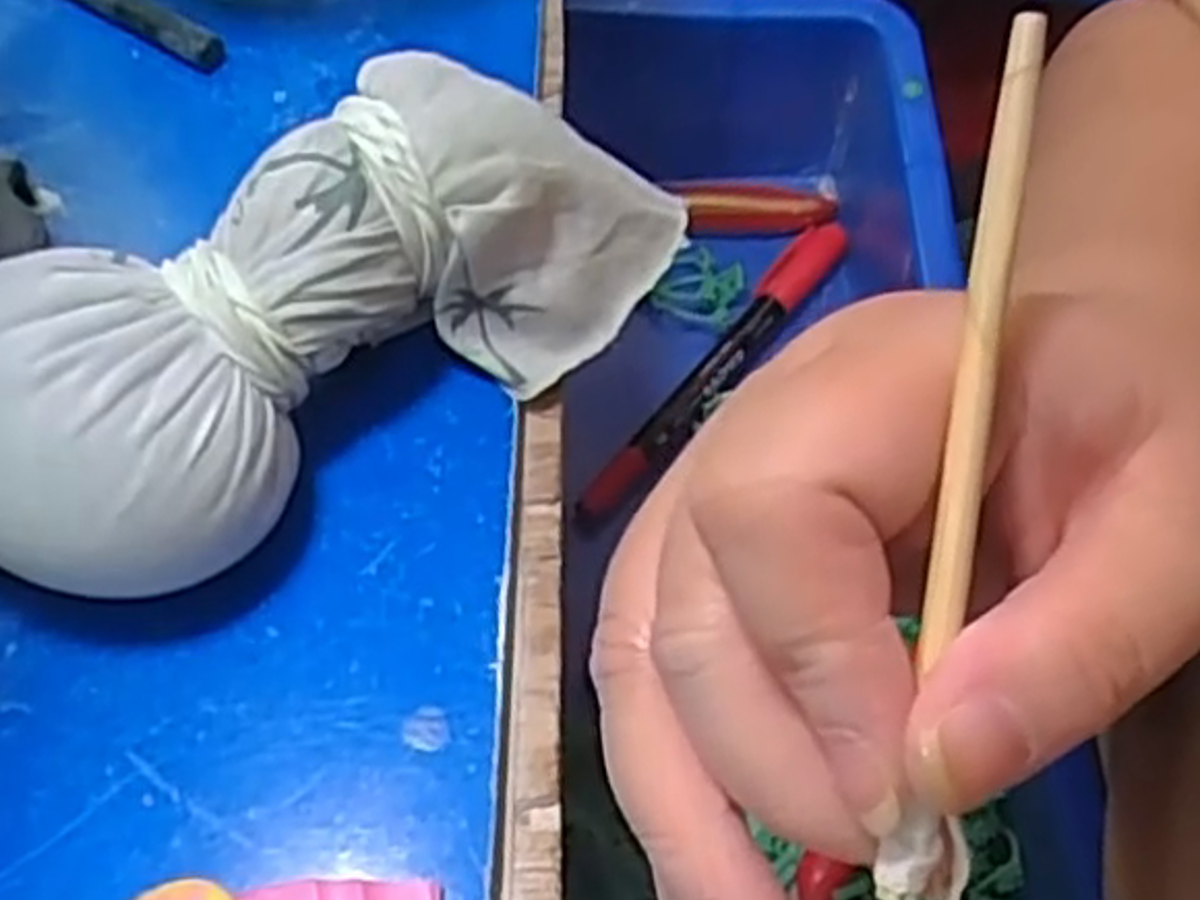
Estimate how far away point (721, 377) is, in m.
0.435
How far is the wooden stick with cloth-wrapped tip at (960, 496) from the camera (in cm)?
16.1
